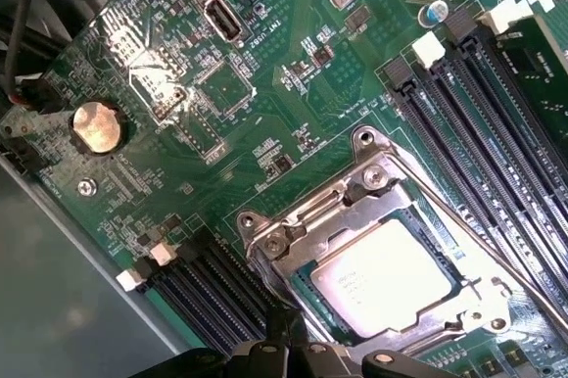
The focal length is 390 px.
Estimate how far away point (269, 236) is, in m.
0.153
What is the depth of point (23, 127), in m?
0.161
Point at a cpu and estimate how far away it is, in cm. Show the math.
Pixel: (384, 275)
Endpoints: (340, 315), (423, 247)
Apparent size = √((423 − 340)² + (315 − 247)²) = 107 px
Actual size ≈ 4.3 cm
Distance = focal length × actual size ÷ apparent size = 390 × 4.3 ÷ 107 = 15.7 cm
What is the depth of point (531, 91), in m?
0.119
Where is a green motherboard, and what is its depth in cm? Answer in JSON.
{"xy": [167, 90], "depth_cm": 14.7}
